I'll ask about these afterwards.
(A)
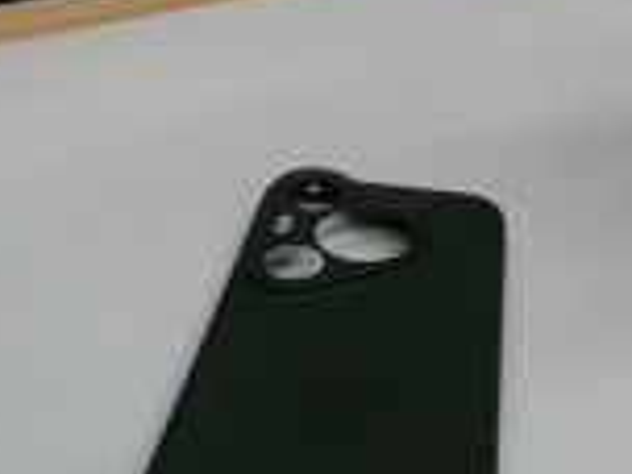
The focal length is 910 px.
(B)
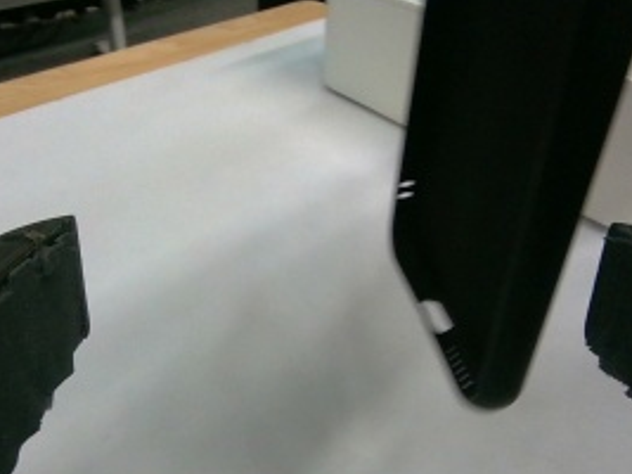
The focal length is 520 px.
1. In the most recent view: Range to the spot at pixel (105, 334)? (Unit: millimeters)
237
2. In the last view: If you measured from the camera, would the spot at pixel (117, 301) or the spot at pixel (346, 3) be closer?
spot at pixel (117, 301)
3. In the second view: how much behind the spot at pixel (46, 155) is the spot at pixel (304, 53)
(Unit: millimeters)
163
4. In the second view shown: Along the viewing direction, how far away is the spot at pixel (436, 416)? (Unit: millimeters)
227
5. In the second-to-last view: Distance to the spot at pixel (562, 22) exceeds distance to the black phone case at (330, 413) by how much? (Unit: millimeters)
220
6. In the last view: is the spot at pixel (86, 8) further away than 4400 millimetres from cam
No.
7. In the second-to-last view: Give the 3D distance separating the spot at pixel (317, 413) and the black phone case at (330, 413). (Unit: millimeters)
3
